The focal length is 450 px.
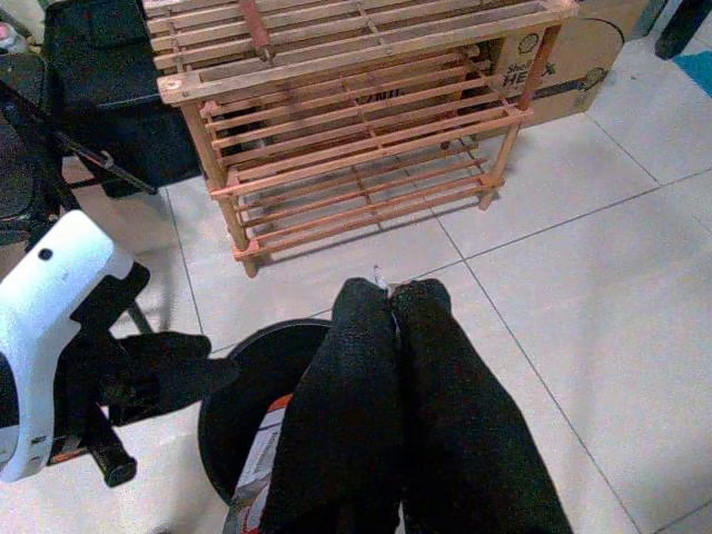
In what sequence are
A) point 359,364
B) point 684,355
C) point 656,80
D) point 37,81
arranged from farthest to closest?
point 656,80, point 684,355, point 37,81, point 359,364

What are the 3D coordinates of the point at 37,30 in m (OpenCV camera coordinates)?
(-0.857, -0.628, 1.201)

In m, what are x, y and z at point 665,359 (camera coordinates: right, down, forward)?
(0.567, 0.176, 0.812)

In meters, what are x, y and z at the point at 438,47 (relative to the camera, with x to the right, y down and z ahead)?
(0.111, -0.289, 0.594)

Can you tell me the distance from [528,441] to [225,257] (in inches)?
36.11

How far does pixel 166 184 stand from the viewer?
3.357ft

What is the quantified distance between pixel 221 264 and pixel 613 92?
1087 mm

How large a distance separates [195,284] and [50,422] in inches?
29.72

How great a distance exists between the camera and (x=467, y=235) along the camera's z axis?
955 millimetres

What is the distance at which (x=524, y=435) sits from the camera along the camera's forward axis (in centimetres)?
6.3

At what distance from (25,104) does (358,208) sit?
54.2 cm

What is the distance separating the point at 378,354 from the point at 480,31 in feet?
2.115

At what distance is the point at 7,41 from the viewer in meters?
1.085

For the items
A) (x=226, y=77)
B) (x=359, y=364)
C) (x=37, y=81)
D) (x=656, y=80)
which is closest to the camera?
(x=359, y=364)

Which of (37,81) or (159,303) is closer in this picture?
(37,81)

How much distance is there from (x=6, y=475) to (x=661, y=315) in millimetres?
994

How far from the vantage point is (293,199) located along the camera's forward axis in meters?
1.004

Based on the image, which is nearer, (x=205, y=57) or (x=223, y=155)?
(x=205, y=57)

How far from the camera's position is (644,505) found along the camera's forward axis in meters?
0.700

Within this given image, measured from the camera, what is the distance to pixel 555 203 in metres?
0.991

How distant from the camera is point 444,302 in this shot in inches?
3.53

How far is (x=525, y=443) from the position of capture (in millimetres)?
62
